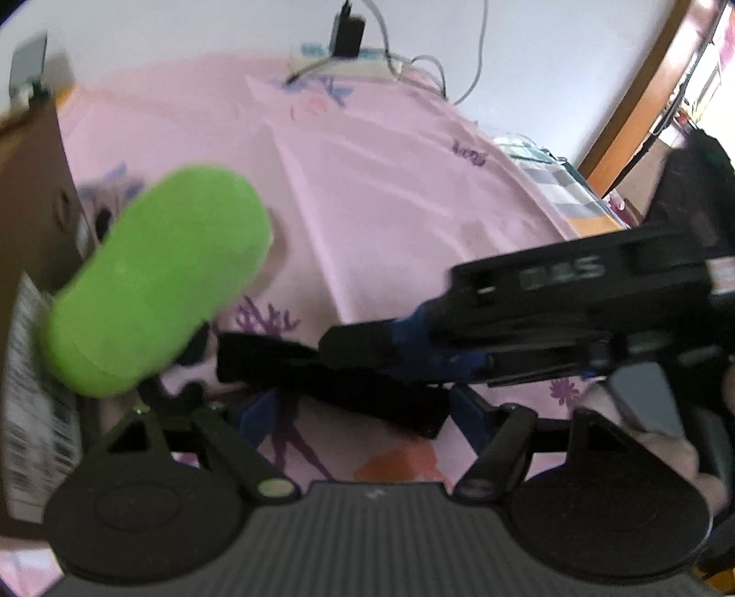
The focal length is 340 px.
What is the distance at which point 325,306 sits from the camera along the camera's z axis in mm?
195

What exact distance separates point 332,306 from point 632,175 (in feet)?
7.895

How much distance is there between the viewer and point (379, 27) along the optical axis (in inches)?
18.34

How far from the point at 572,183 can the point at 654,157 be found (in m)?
1.696

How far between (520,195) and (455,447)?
0.904 feet

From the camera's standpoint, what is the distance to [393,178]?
28.3 centimetres

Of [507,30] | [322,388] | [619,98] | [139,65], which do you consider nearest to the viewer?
[322,388]

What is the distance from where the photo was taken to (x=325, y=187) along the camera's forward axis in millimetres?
253

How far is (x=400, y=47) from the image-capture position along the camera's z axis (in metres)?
0.515

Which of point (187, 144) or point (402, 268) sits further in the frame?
point (187, 144)

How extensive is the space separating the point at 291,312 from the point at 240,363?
0.161ft

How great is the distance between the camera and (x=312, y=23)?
1.376 ft

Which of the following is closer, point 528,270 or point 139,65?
point 528,270

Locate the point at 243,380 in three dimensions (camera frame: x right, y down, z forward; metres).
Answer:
(-0.064, 0.036, 0.150)

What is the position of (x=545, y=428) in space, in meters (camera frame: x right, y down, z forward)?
(0.050, 0.037, 0.088)

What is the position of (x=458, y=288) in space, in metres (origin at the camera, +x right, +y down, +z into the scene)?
(0.021, -0.004, 0.087)

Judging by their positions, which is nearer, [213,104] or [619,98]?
[213,104]

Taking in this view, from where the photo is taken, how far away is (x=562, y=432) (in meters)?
0.085

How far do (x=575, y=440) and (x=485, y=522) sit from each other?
39 millimetres

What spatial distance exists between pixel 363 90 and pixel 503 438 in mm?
465

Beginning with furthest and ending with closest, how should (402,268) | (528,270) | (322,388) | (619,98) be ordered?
1. (619,98)
2. (402,268)
3. (322,388)
4. (528,270)

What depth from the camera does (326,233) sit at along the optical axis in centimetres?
22.4

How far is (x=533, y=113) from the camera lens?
2.646 ft
